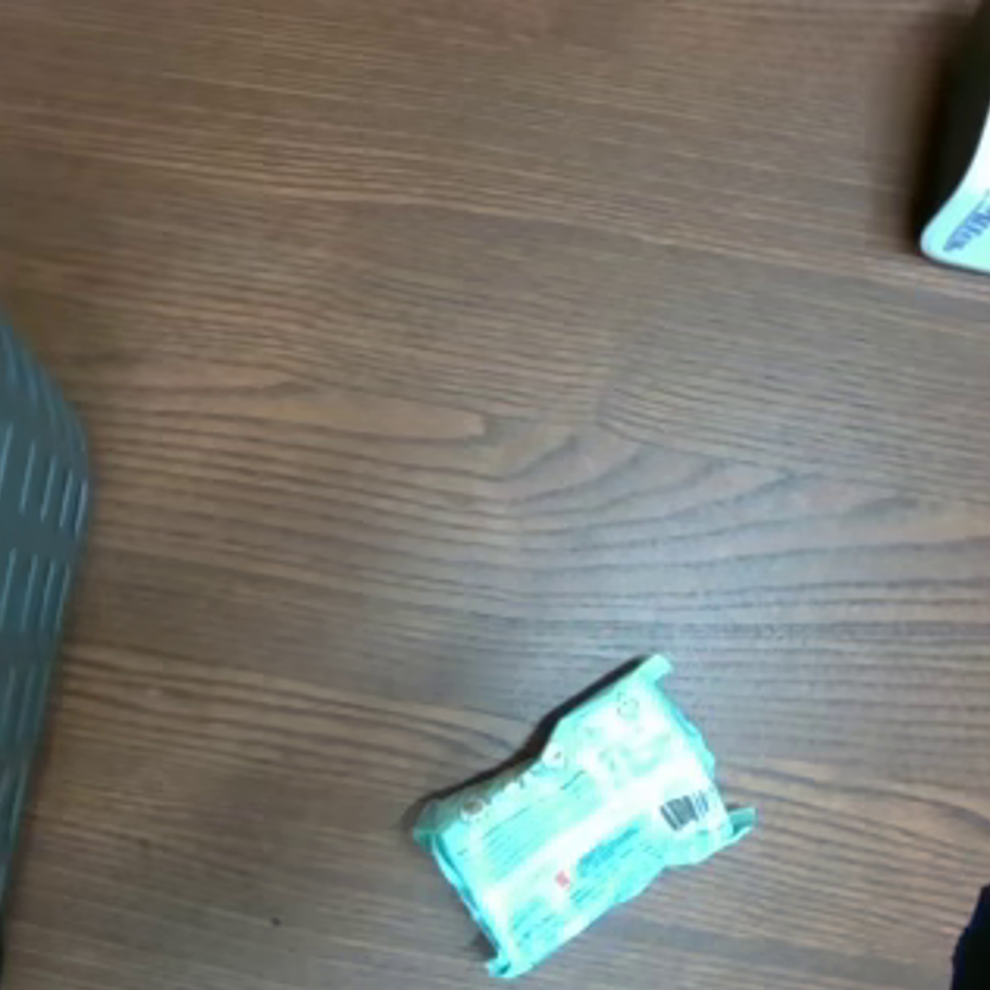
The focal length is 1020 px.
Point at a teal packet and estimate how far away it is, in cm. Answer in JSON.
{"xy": [559, 834], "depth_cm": 38.5}
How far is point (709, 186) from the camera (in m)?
0.442
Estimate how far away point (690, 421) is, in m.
0.431
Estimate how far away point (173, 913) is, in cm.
40.4
